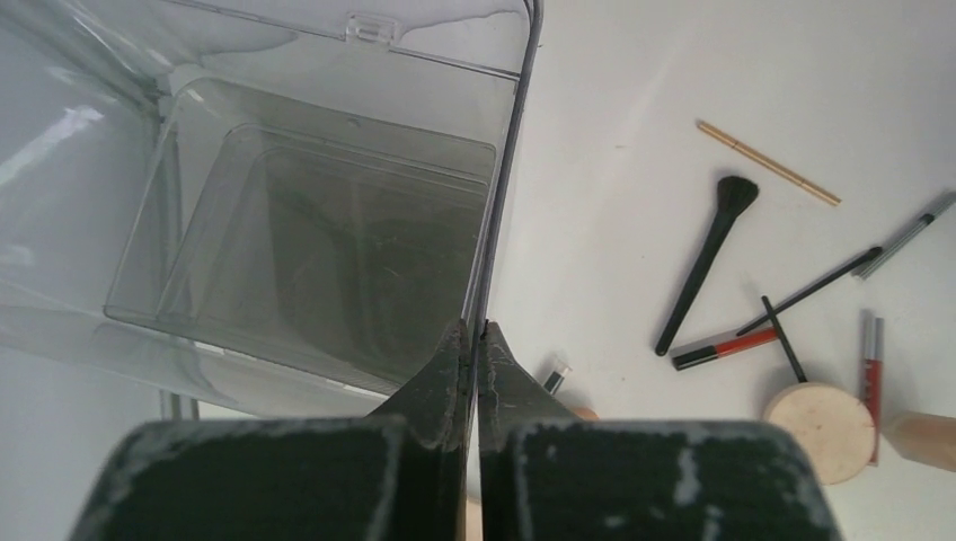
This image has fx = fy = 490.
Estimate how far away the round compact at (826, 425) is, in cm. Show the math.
Real size ≈ 9.0 cm
Endpoints: (792, 386), (863, 467)
Apparent size = √((863 − 792)² + (467 − 386)²) = 108 px
Depth = focal length × real size ÷ apparent size = 490 × 9.0 ÷ 108 = 40.8 cm
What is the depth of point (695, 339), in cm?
45.4
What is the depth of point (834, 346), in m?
0.45
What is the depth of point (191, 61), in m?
0.49
